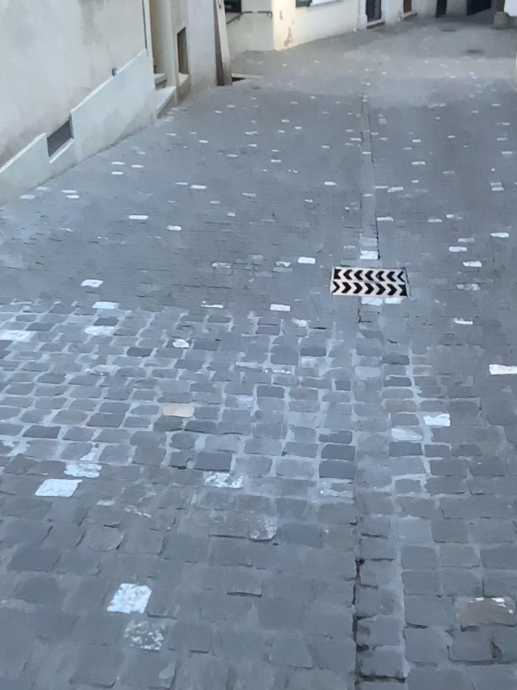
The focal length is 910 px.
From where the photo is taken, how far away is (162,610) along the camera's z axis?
2.02 meters

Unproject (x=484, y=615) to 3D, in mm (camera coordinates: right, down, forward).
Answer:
(496, 591, 2016)

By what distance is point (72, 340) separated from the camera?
11.7 ft

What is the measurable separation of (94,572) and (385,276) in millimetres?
2614

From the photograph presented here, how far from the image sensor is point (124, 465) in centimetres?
263

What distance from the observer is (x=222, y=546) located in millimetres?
2272

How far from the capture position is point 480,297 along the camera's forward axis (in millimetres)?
4083

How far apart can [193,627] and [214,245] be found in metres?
3.10

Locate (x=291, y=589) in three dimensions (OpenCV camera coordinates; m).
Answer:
(0.08, 0.56, 2.12)

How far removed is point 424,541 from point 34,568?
946 mm

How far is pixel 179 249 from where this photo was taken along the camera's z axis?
4.79 meters

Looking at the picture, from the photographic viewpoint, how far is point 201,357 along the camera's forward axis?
3.43 metres

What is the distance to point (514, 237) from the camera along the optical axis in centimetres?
489

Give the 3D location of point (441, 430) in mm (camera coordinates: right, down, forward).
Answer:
(579, 270, 2876)

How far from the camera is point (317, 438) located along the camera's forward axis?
2836mm
